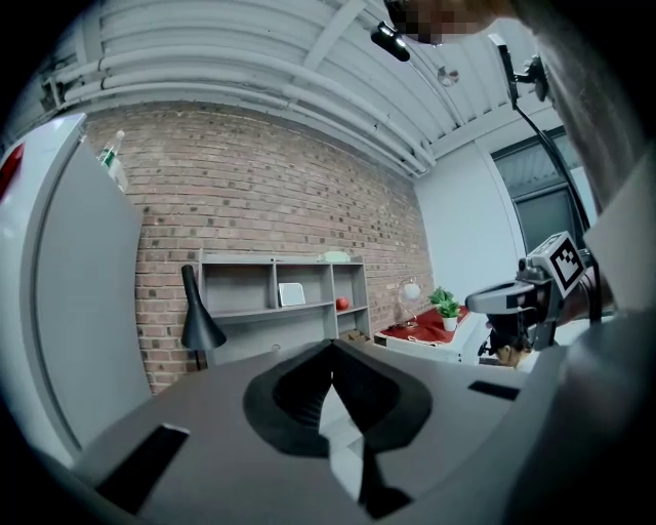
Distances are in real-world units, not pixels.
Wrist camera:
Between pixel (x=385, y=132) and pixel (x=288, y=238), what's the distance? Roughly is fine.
approx. 171 centimetres

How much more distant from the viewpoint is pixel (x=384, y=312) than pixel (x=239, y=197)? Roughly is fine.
approx. 46 centimetres

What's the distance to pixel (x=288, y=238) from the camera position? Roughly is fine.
approx. 90 centimetres

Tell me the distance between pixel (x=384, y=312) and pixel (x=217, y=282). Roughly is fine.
approx. 122 centimetres

